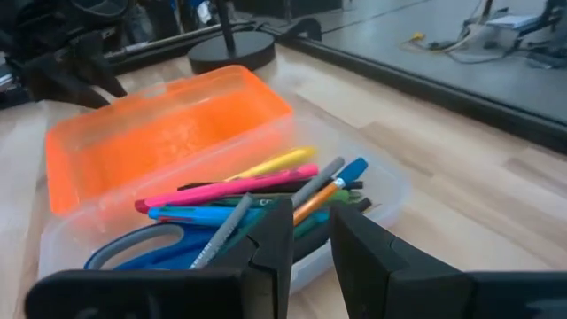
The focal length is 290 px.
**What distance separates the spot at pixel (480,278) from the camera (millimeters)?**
About 36 mm.

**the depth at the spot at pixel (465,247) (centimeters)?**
About 18.4 cm.

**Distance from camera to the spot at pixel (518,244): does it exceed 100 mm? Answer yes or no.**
Yes.

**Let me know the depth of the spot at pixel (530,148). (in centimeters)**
About 24.8 cm.

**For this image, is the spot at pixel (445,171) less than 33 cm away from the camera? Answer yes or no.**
Yes.

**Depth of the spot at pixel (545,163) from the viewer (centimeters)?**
About 23.2 cm.

